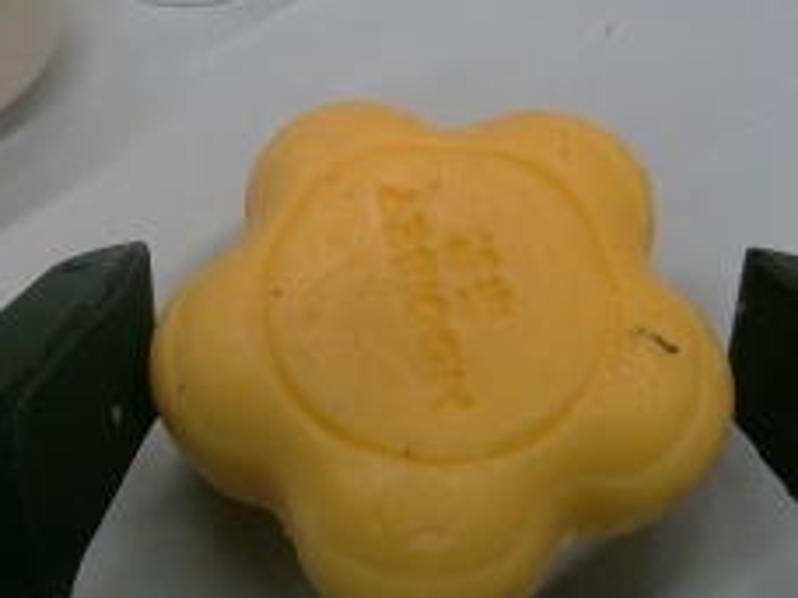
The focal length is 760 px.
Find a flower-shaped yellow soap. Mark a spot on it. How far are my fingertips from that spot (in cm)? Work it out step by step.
Where the fingertips would meet: pixel (432, 295), depth ≈ 11.4 cm
Flower-shaped yellow soap: pixel (442, 386), depth ≈ 7.6 cm
Ahead = object depth - fingertip depth = 7.6 - 11.4 = -3.8 cm
Right of the fingertips ≈ -0.2 cm
Down from the fingertips ≈ 0.7 cm
Total distance = √(ahead² + right² + down²) = √((-3.8)² + (-0.2)² + 0.7²) = 3.9 cm
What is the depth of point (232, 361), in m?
0.079
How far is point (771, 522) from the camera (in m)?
0.101
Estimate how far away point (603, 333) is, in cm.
7.9
